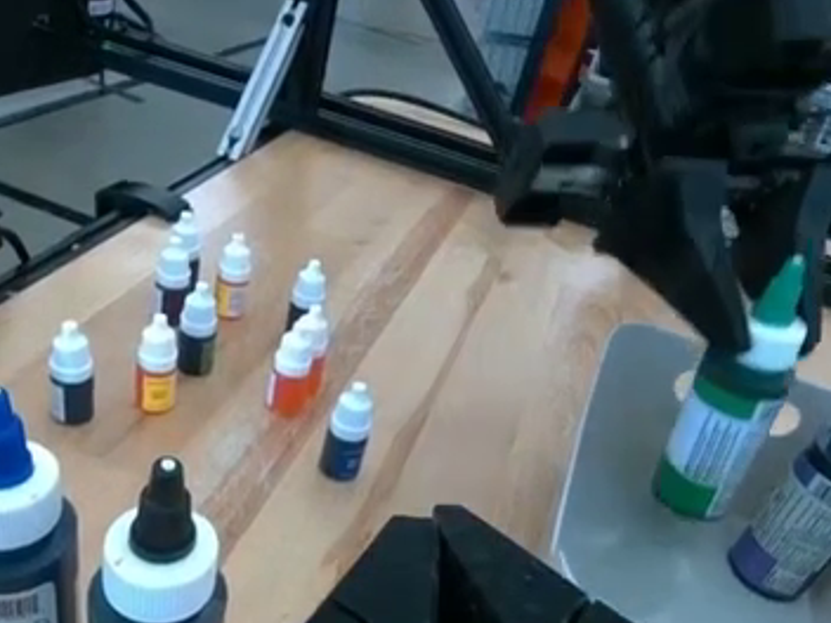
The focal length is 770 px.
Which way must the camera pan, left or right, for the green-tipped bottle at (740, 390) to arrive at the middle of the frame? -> right
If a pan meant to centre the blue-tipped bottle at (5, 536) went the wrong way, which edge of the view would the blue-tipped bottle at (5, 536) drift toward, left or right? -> left
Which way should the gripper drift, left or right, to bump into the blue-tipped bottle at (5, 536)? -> left
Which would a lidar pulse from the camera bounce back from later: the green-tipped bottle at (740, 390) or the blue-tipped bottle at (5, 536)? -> the green-tipped bottle
